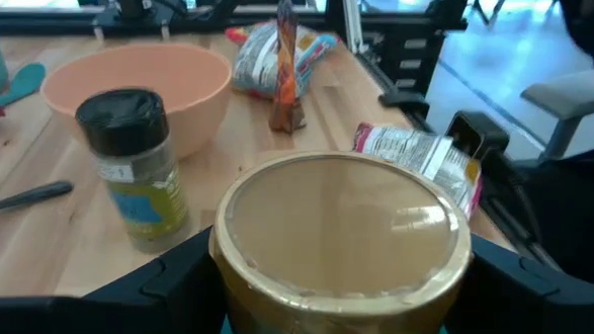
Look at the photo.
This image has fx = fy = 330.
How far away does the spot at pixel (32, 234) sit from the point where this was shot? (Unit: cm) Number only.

23.9

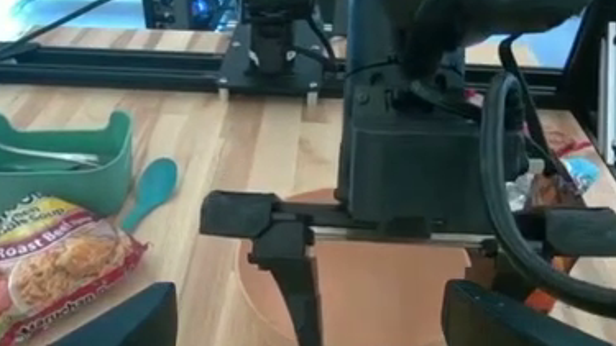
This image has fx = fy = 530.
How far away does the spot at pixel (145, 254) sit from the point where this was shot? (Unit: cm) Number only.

43.5

